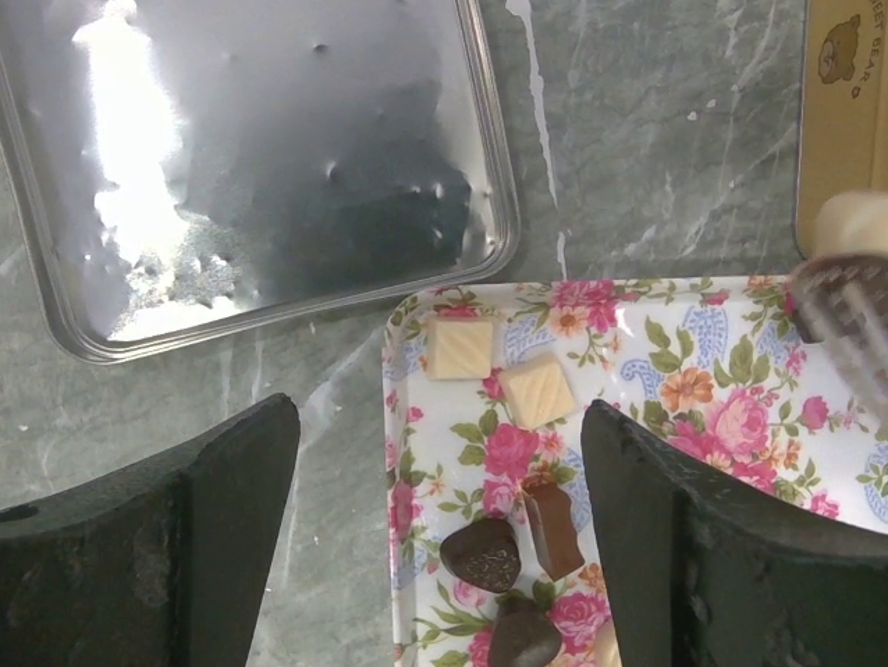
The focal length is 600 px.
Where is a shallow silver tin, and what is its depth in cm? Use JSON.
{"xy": [249, 166], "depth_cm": 24.0}
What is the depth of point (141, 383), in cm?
24.2
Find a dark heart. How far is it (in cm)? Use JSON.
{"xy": [482, 553], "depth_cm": 24.8}
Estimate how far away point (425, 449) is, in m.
0.26
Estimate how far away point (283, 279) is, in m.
0.25
